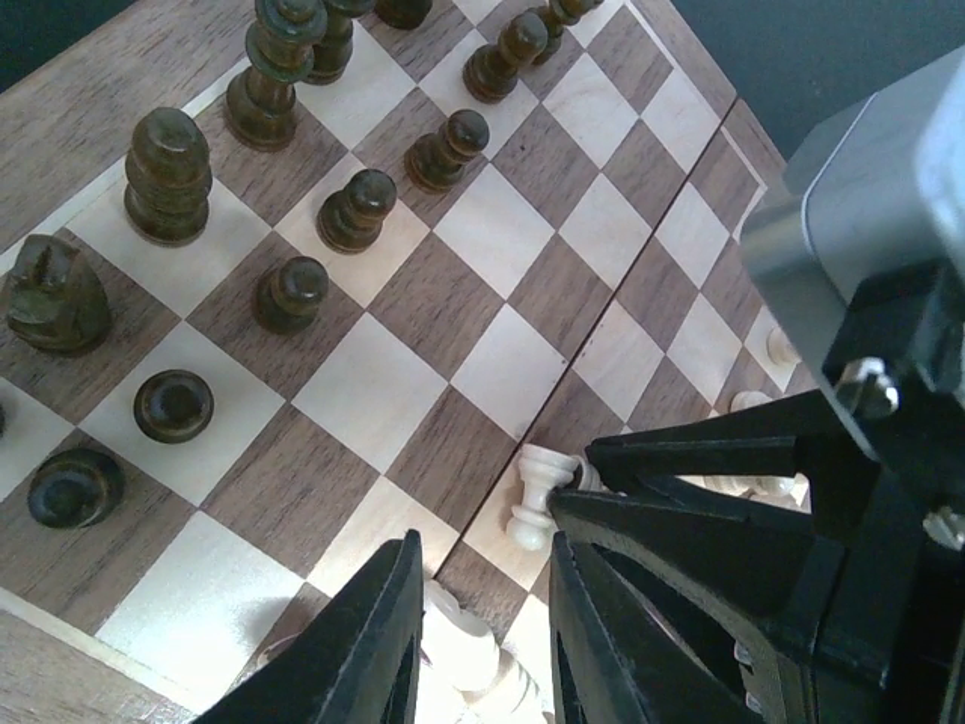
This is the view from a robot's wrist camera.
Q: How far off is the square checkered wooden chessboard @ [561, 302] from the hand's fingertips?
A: 10.6 cm
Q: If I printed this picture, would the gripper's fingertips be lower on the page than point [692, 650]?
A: No
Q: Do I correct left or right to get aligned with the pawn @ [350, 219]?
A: Left
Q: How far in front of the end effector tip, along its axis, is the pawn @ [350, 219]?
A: 6.5 cm
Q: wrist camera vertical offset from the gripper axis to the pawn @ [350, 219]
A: Up 4.3 cm
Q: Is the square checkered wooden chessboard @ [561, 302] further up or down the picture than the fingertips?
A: Up
